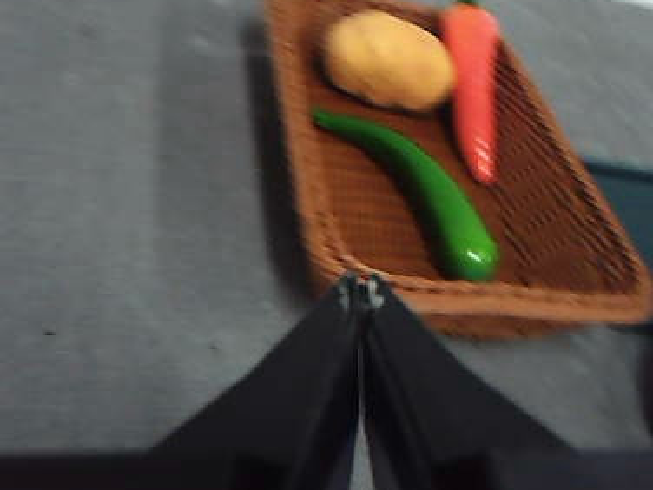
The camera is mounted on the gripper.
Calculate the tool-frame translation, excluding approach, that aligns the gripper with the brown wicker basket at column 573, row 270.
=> Right by 12.3 cm, down by 15.9 cm
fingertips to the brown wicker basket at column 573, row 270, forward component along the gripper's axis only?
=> 29.8 cm
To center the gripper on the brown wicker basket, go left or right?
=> Right
